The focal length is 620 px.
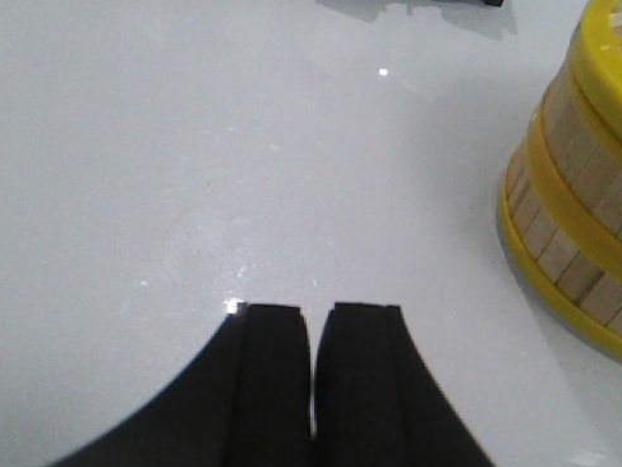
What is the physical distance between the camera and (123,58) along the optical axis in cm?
49.4

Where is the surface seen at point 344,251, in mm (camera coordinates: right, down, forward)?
(21, 11, 399)

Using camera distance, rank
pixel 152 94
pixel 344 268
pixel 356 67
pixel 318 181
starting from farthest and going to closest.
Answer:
pixel 356 67
pixel 152 94
pixel 318 181
pixel 344 268

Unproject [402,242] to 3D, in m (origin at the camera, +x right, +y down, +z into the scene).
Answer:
(0.060, 0.006, 0.408)

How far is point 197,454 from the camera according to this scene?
0.073m

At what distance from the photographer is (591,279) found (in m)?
0.353

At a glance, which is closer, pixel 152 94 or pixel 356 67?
pixel 152 94

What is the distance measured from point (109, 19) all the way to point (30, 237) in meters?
0.231

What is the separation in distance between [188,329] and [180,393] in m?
0.274

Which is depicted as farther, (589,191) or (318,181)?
(318,181)

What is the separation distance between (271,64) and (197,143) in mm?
111

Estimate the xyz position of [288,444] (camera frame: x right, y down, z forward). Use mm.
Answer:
(-3, 26, 79)

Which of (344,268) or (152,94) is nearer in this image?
(344,268)

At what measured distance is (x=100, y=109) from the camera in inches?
17.91

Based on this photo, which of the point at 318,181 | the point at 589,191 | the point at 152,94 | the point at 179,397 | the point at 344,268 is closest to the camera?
the point at 179,397

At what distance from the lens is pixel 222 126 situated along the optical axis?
45.8 centimetres

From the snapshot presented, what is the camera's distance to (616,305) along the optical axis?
0.350 meters

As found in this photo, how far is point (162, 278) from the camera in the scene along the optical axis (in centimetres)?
37.2

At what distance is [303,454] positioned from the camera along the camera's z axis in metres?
0.078

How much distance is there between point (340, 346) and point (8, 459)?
0.262 meters

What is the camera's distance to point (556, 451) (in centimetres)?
33.3

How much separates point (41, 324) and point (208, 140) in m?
0.170

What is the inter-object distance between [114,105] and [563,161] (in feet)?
1.020
